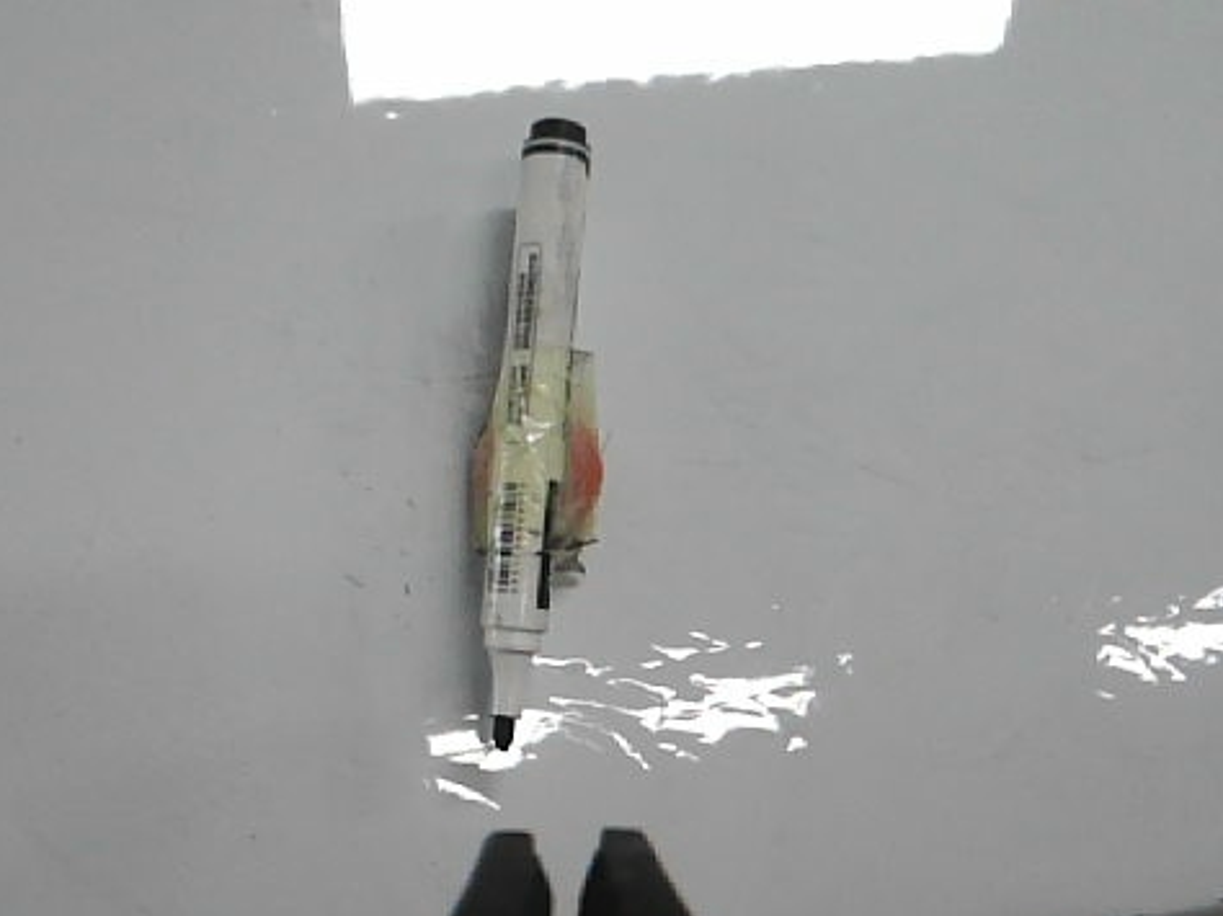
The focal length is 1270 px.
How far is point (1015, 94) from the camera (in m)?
0.317
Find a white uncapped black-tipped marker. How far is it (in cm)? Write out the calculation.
Pixel: (532, 434)
Opposite edges: (501, 749), (553, 119)
Span in pixels = √((553 − 501)² + (749 − 119)²) = 632 px
Actual span ≈ 13.5 cm
Distance from the camera = focal length × actual span ÷ span in pixels = 1270 × 13.5 ÷ 632 = 27.1 cm
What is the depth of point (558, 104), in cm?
29.8
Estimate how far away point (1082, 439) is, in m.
0.317
